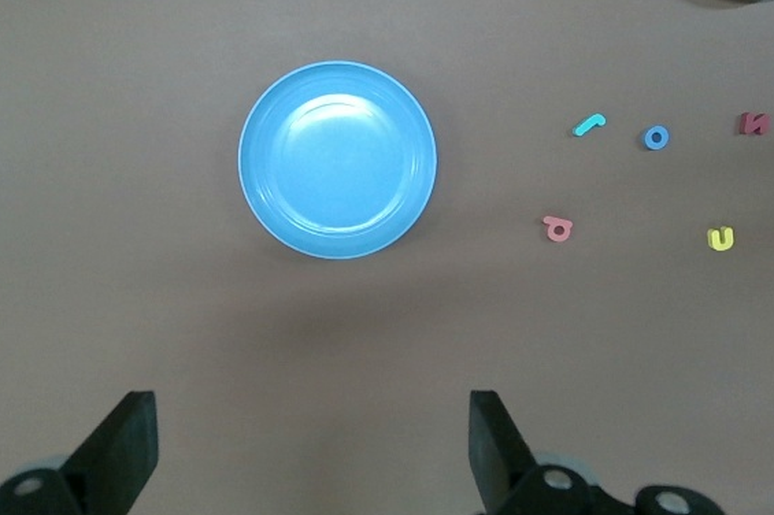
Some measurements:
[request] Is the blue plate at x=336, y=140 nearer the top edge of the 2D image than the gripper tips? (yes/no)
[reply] Yes
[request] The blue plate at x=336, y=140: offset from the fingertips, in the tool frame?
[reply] 2 millimetres left; 91 millimetres up; 390 millimetres forward
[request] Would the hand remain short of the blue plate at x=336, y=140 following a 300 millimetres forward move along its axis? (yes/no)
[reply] Yes
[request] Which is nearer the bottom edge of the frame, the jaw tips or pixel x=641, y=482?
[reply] Pixel x=641, y=482
